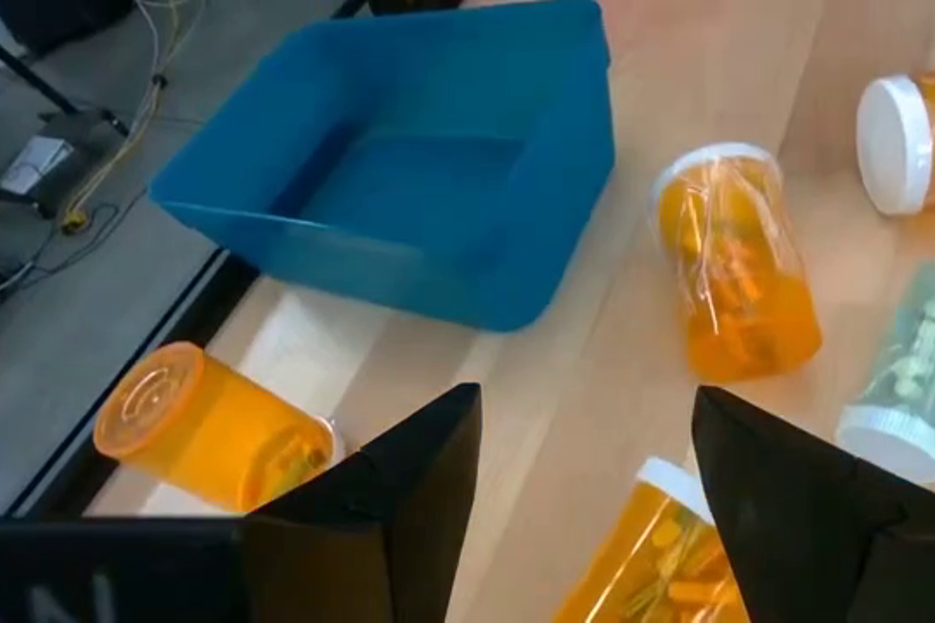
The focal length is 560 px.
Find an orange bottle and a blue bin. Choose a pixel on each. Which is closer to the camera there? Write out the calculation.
Orange bottle: at (752, 327), depth ≈ 16.3 cm
Blue bin: at (393, 170), depth ≈ 31.1 cm
Depths: 16.3 < 31.1
Closer to the camera: orange bottle
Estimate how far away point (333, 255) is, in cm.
21.6
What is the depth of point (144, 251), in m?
2.10
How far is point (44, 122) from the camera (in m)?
2.98
